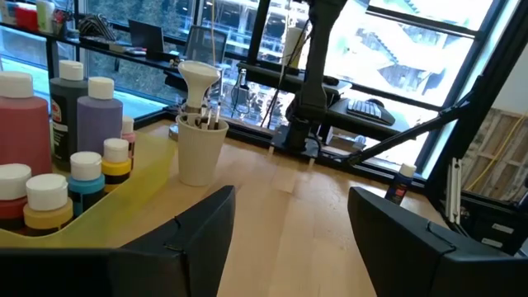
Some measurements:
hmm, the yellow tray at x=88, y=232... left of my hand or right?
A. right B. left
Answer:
B. left
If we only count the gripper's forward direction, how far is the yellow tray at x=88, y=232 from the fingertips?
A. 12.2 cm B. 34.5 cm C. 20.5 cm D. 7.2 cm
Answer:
A. 12.2 cm
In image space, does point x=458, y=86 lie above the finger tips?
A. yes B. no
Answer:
A. yes
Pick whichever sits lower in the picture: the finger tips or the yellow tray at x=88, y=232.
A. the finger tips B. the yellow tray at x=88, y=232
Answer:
B. the yellow tray at x=88, y=232
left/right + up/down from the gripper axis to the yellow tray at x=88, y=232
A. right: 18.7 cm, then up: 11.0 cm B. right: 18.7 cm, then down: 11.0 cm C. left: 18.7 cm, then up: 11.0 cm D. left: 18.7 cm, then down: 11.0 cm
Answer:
D. left: 18.7 cm, then down: 11.0 cm
